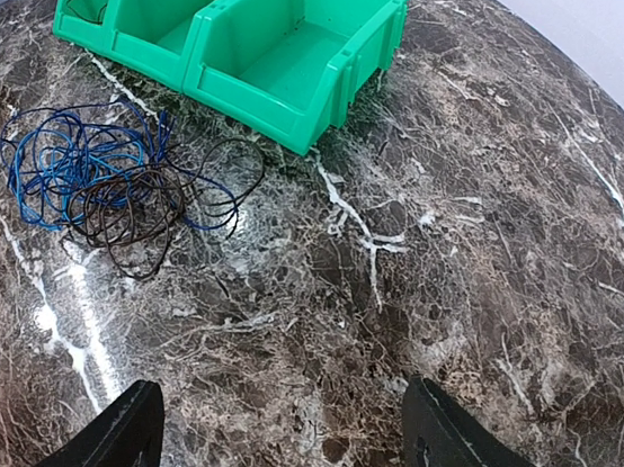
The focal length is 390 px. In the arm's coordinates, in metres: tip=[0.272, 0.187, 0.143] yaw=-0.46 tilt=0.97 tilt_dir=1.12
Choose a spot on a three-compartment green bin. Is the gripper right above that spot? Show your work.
Three-compartment green bin: pixel (273, 36)
Going straight down, the gripper lands at: (287, 407)
Error right in the image ≈ -0.011 m
Error up in the image ≈ 0.319 m
Image right, in the arm's axes = (cos(yaw), sin(yaw)) = (cos(-0.46), sin(-0.46)) = (0.896, -0.444)
Image up, in the arm's axes = (-sin(yaw), cos(yaw)) = (0.444, 0.896)
Move = error right · image right + error up · image up = -0.011 · (0.896, -0.444) + 0.319 · (0.444, 0.896) = (0.132, 0.291) m
Goal = tip + move = (0.272, 0.187) + (0.132, 0.291) = (0.404, 0.478) m
Distance to move = √(0.132² + 0.291²) = 0.320 m
Lined up (within 0.02 m)? 0.320 ≥ 0.02, so no
